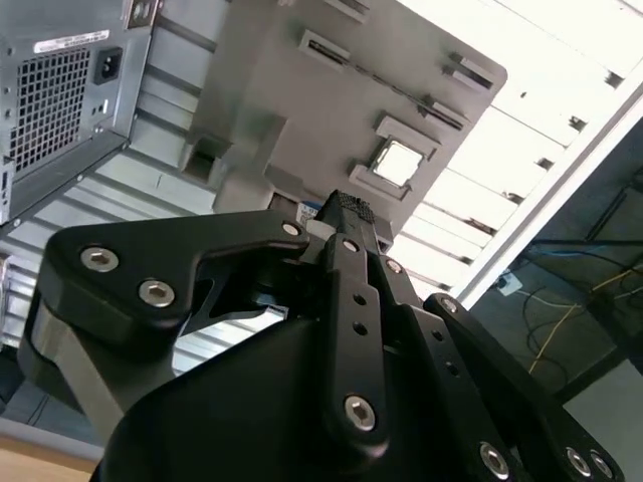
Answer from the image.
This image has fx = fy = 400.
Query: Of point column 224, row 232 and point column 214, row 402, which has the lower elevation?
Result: point column 224, row 232
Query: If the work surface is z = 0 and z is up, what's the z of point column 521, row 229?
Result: 0 mm
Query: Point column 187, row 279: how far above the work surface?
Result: 277 mm
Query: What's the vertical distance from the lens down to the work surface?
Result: 341 mm
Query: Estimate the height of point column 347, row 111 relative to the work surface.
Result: 0 mm
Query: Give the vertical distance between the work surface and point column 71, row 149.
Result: 58 mm
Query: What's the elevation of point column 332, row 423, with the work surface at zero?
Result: 304 mm
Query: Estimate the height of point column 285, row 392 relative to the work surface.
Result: 295 mm
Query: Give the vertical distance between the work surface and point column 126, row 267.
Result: 280 mm
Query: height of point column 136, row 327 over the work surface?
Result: 292 mm
